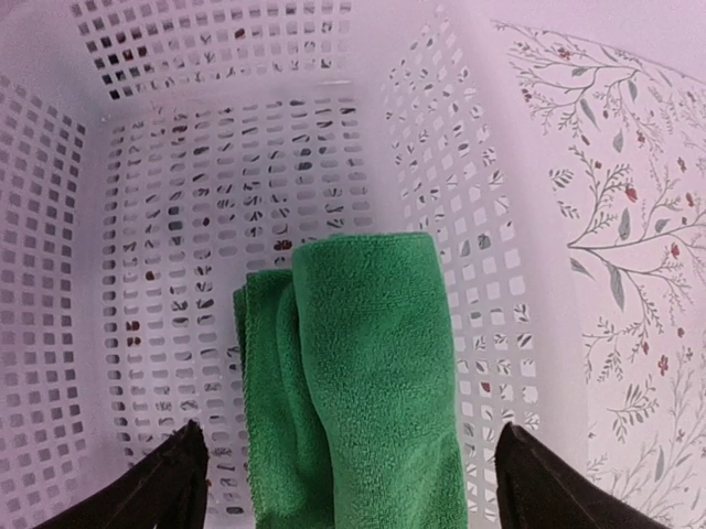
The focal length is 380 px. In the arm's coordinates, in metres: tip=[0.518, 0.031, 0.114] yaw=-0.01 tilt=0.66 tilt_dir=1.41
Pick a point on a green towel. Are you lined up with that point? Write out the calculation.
Green towel: at (346, 344)
Where the gripper would land if lowered straight down: (338, 417)
Error right in the picture ≈ 0.003 m
Error up in the picture ≈ 0.029 m
Picture right, in the arm's axes = (cos(yaw), sin(yaw)) = (cos(-0.01), sin(-0.01)) = (1.000, -0.010)
Picture up, in the arm's axes = (-sin(yaw), cos(yaw)) = (0.010, 1.000)
Move = error right * picture right + error up * picture up = 0.003 * (1.000, -0.010) + 0.029 * (0.010, 1.000) = (0.003, 0.029) m
New position = tip + move = (0.518, 0.031) + (0.003, 0.029) = (0.521, 0.060) m
Length of the move = sqrt(0.003^2 + 0.029^2) = 0.029 m
Lined up (within 0.02 m)? 0.029 >= 0.02, so no
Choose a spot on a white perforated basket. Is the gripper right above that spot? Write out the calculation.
White perforated basket: at (188, 138)
Where the gripper would land if lowered straight down: (338, 417)
Error right in the picture ≈ -0.093 m
Error up in the picture ≈ 0.152 m
Picture right, in the arm's axes = (cos(yaw), sin(yaw)) = (cos(-0.01), sin(-0.01)) = (1.000, -0.010)
Picture up, in the arm's axes = (-sin(yaw), cos(yaw)) = (0.010, 1.000)
Move = error right * picture right + error up * picture up = -0.093 * (1.000, -0.010) + 0.152 * (0.010, 1.000) = (-0.091, 0.153) m
New position = tip + move = (0.518, 0.031) + (-0.091, 0.153) = (0.427, 0.184) m
Length of the move = sqrt((-0.091)^2 + 0.153^2) = 0.178 m
Lined up (within 0.02 m)? 0.178 >= 0.02, so no
